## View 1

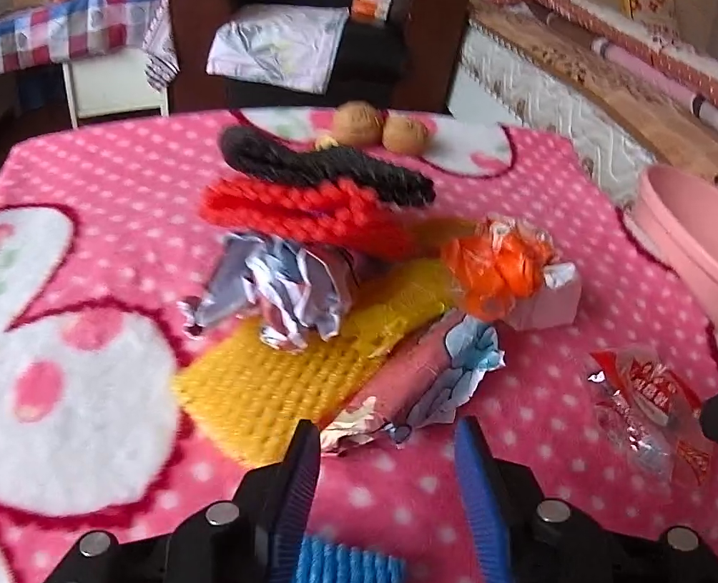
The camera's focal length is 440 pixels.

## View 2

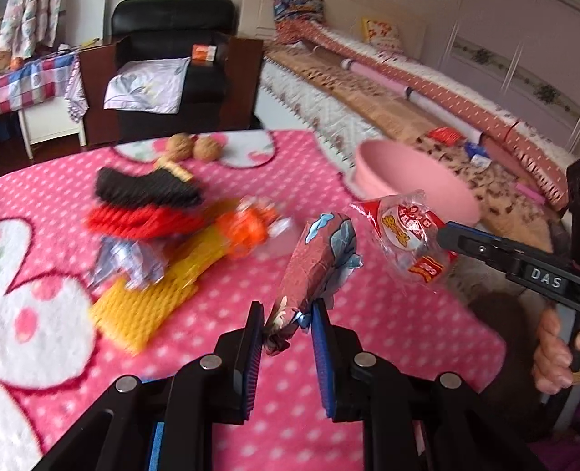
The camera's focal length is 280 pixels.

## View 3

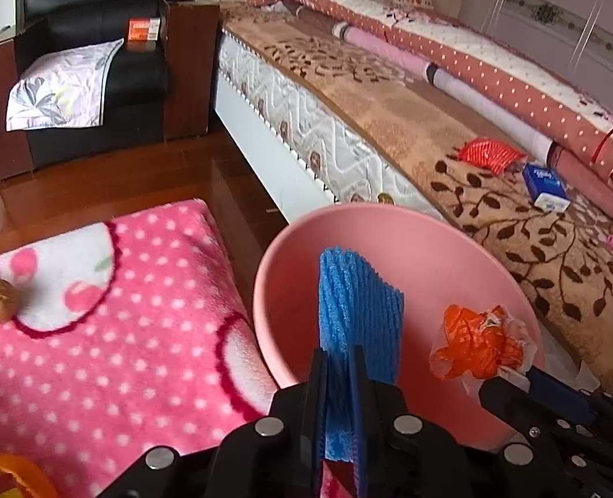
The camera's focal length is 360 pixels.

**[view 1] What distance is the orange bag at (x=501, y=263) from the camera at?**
7.1 inches

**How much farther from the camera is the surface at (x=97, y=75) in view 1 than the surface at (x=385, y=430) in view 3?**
43.2 inches

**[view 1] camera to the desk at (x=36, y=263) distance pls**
8.3 inches

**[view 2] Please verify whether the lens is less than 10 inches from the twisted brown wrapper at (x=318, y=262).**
yes

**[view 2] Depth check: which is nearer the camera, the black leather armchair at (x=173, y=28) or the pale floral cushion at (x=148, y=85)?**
the pale floral cushion

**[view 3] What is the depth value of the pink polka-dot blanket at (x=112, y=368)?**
7.7 inches

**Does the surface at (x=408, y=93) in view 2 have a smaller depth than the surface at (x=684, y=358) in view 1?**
no

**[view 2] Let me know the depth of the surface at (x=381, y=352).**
8.2 inches

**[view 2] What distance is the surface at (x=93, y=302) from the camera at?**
7.3 inches

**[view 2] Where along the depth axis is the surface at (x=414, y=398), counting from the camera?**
2.4 inches

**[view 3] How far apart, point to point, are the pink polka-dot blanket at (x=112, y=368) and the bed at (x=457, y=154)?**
19.4 inches

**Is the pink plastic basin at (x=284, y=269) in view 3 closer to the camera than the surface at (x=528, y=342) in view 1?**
no

